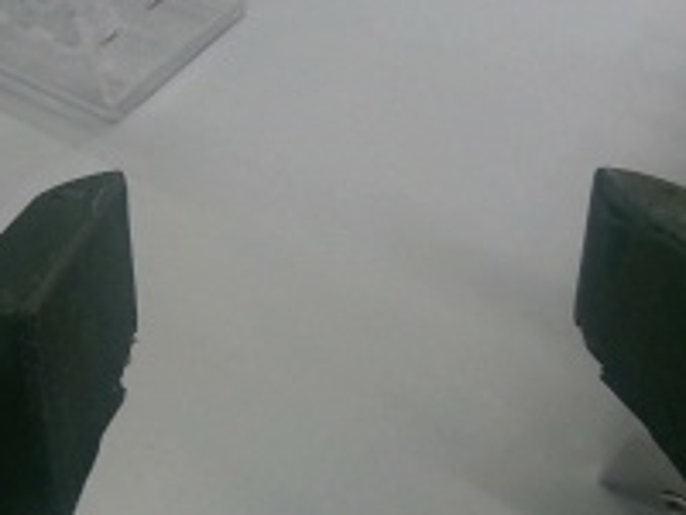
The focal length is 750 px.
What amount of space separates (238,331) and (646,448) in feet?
0.354

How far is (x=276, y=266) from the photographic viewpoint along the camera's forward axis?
0.742ft

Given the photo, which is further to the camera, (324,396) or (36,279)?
(324,396)

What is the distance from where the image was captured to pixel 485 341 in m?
0.209

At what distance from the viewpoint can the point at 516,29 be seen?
0.296 metres

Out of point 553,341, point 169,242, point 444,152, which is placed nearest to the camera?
point 553,341

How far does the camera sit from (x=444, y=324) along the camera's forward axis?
0.212 m

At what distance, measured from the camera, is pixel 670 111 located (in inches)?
10.39

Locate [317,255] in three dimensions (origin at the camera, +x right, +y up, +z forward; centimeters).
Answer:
(-0.8, 0.1, 22.8)

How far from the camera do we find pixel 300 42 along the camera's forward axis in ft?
0.968

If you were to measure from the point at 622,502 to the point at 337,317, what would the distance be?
8.5 centimetres

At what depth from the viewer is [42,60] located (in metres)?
0.284

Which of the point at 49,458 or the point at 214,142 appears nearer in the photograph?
the point at 49,458

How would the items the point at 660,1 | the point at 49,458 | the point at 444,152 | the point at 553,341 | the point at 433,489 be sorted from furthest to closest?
1. the point at 660,1
2. the point at 444,152
3. the point at 553,341
4. the point at 433,489
5. the point at 49,458

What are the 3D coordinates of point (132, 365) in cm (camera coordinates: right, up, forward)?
(-5.9, -3.0, 20.5)

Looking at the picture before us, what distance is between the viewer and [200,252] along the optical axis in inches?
9.05

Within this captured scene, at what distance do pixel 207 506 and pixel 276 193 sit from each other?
0.339 feet

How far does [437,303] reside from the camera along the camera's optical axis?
21.6cm

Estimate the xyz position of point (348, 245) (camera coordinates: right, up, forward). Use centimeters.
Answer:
(0.1, 0.4, 23.0)

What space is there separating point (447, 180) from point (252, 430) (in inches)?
4.14

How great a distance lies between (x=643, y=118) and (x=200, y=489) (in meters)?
0.191

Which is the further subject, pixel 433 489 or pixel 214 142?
pixel 214 142

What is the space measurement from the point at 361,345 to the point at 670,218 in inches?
4.99
